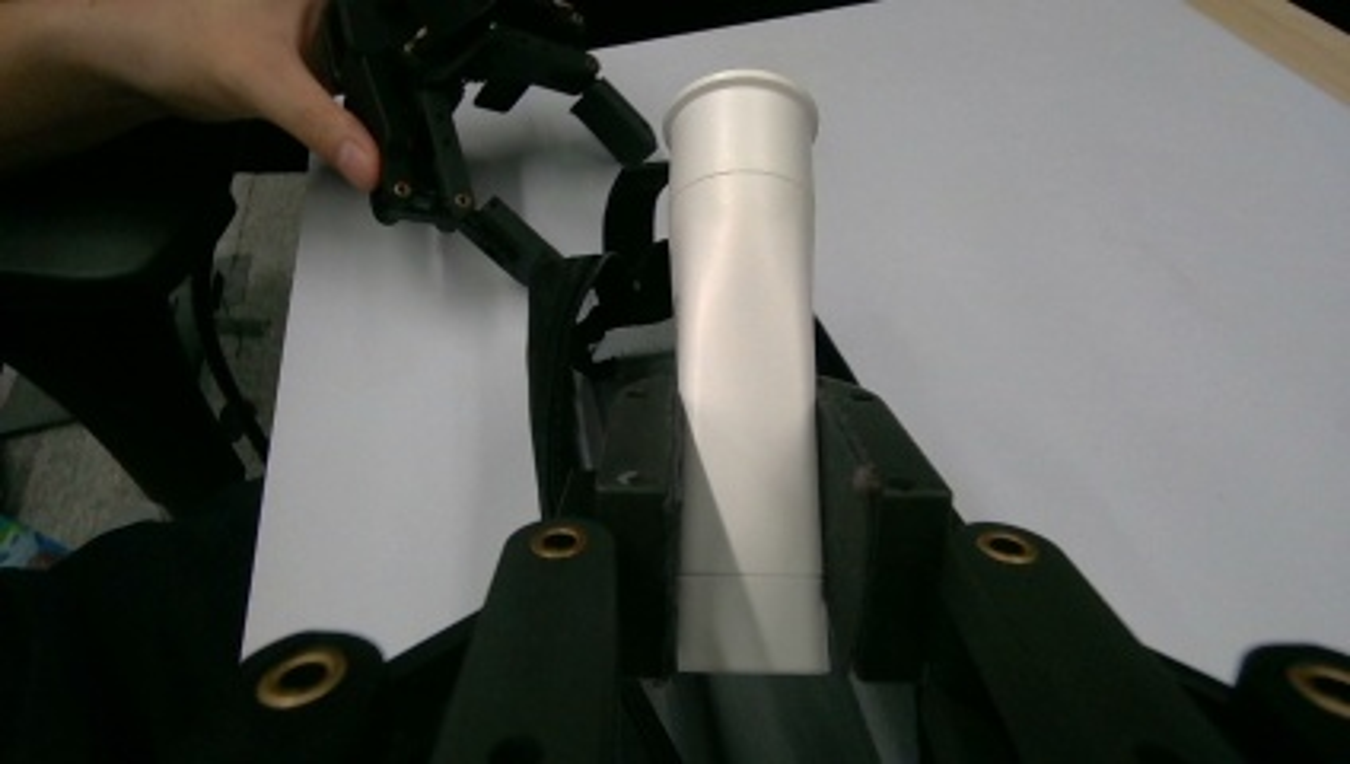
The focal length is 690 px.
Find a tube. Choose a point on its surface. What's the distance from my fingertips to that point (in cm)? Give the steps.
Where the fingertips would meet: pixel (728, 421), depth ≈ 11.2 cm
Tube: pixel (743, 319), depth ≈ 9.7 cm
Ahead = object depth - fingertip depth = 9.7 - 11.2 = -1.5 cm
Right of the fingertips ≈ 0.1 cm
Down from the fingertips ≈ -1.5 cm
Straight-line distance = sqrt(ahead^2 + right^2 + down^2) = sqrt((-1.5)^2 + 0.1^2 + (-1.5)^2) = 2.1 cm
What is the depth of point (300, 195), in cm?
153.3
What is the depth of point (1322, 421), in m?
0.230
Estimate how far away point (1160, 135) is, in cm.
32.5
